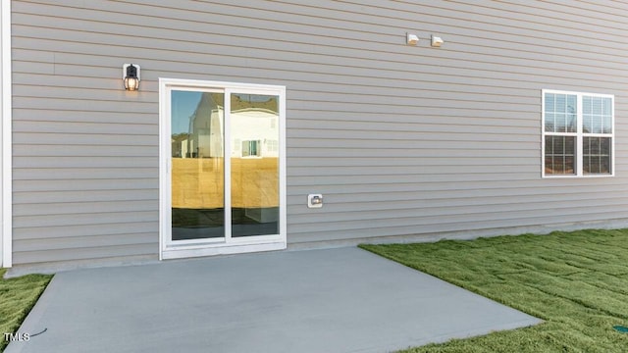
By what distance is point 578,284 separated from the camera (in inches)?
147

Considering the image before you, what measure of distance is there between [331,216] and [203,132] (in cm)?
185

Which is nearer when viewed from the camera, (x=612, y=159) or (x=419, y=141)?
(x=419, y=141)

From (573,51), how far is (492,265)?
4415 mm

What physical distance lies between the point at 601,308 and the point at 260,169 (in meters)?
3.51

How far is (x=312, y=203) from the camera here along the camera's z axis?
5148mm

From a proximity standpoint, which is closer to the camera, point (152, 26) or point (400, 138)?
point (152, 26)

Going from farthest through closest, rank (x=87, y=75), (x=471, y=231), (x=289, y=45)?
(x=471, y=231), (x=289, y=45), (x=87, y=75)

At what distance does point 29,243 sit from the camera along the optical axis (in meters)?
4.03

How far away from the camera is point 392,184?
5629mm

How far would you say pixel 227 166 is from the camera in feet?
15.6

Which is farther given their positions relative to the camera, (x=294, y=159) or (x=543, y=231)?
(x=543, y=231)

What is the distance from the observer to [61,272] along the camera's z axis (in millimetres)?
4062

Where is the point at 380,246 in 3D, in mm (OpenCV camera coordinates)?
(844, 894, 5320)

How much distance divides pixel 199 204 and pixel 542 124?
5363mm

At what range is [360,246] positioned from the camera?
17.5 ft

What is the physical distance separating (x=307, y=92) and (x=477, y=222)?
3.20 metres

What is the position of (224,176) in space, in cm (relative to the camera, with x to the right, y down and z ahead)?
(-103, 1, 477)

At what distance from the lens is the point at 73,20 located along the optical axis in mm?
4145

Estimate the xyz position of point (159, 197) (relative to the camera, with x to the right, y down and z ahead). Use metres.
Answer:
(-1.65, 0.23, 4.46)

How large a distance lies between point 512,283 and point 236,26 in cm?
391

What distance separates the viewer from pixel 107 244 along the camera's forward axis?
429cm

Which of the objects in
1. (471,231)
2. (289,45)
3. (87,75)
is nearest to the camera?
(87,75)
